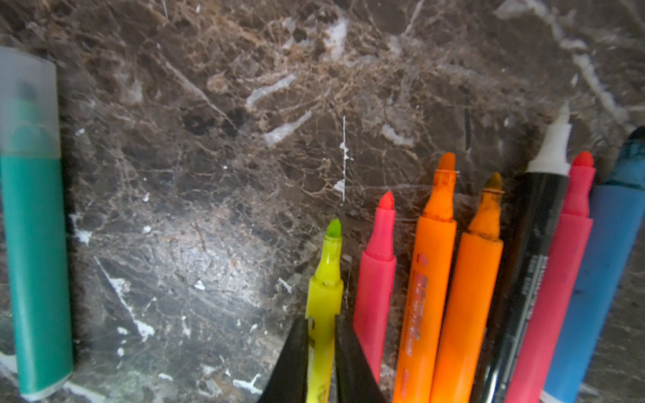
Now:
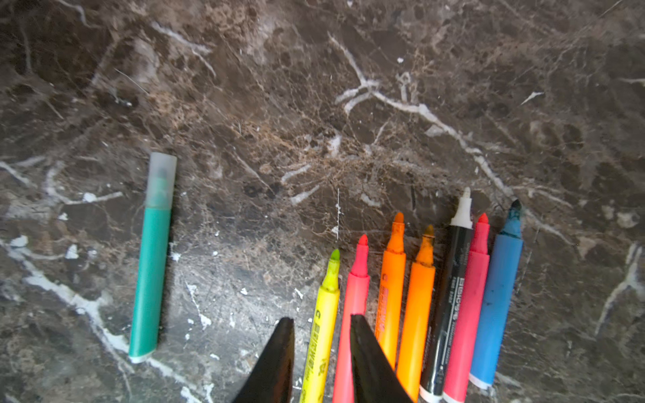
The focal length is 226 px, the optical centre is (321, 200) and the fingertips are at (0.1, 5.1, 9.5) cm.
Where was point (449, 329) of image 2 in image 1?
[519, 334]
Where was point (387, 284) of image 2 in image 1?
[424, 269]
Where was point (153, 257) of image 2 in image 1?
[33, 241]
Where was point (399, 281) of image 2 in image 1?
[445, 265]
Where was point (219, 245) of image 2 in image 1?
[151, 216]
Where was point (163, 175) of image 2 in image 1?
[27, 95]
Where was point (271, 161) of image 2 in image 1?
[227, 70]
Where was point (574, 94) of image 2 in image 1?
out of view
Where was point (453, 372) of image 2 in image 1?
[517, 392]
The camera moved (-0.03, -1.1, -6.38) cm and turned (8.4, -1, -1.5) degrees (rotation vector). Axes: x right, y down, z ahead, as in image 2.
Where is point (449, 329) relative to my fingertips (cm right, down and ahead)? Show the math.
Match in image 1: (519, 334)
Lens distortion: small
Corrected for the turn = (519, 334) rotated by (-8.4, 1, 1.5) degrees = (544, 392)
Shift in x = 544 - 449 = 95 px
Pixels from centre = 544 - 321 = 223 px
Depth = (focal length * move right - pixels from centre * move ahead) / shift = (226 * (-0.03) - 223 * (-6.38)) / 95 = (-6.78 - (-1422.74)) / 95 = 1415.96 / 95 = 14.9 cm
Right of the camera ≈ 8.5 cm
Down from the camera ≈ 8.0 cm
From the fingertips = (right, down, depth) - fingertips = (8.5, 8.0, 14.9) - (0.1, 5.1, 9.5) = (8.4, 2.9, 5.4) cm
Would the fingertips close on that exact spot? no
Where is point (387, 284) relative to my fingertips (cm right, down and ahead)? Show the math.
Match in image 1: (424, 269)
Lens distortion: small
Corrected for the turn = (424, 269) rotated by (-8.4, 1, 1.5) degrees = (433, 311)
Shift in x = 433 - 387 = 46 px
Pixels from centre = 433 - 321 = 112 px
Depth = (focal length * move right - pixels from centre * move ahead) / shift = (226 * (-0.03) - 112 * (-6.38)) / 46 = (-6.78 - (-714.56)) / 46 = 707.78 / 46 = 15.4 cm
Right of the camera ≈ 4.5 cm
Down from the camera ≈ 5.3 cm
From the fingertips = (right, down, depth) - fingertips = (4.5, 5.3, 15.4) - (0.1, 5.1, 9.5) = (4.4, 0.2, 5.9) cm
Would the fingertips close on that exact spot? no
